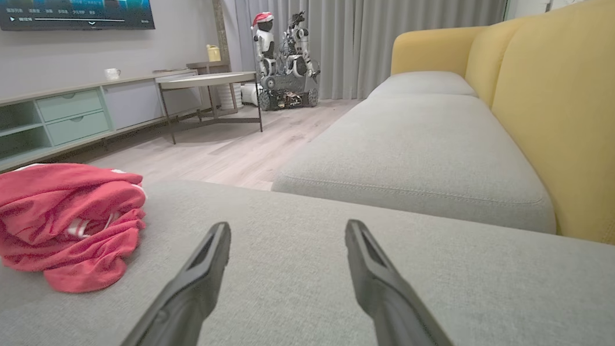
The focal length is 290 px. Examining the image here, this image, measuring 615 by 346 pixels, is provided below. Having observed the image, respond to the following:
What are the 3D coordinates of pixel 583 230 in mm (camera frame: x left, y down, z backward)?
(-455, 94, -484)

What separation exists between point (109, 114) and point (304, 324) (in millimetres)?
2405

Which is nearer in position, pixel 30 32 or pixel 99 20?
pixel 30 32

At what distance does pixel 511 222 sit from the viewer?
51.4 cm

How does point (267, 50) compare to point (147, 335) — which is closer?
point (147, 335)

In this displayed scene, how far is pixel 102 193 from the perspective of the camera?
0.346 metres

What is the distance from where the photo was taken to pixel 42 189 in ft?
1.006

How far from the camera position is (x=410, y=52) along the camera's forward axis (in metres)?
2.711

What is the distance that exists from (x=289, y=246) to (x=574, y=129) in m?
0.589

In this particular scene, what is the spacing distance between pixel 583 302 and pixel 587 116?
431 millimetres

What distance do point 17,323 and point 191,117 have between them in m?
3.121

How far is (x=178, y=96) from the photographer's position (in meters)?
2.684

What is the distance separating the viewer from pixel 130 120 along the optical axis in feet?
7.334

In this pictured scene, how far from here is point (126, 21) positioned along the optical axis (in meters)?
2.435

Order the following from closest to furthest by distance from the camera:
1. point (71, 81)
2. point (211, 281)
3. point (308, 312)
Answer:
point (211, 281)
point (308, 312)
point (71, 81)

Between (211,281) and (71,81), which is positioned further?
(71,81)

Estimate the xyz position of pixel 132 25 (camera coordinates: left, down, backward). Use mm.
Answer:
(1515, -1275, -2489)

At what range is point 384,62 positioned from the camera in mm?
3582

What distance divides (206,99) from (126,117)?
3.208 feet

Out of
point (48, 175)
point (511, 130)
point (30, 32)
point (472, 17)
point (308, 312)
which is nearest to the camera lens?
point (308, 312)

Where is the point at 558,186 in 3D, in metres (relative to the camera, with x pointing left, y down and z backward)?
(-0.476, 0.026, -0.570)

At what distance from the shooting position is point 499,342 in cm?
20.5

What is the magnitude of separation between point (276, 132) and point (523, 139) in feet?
5.985
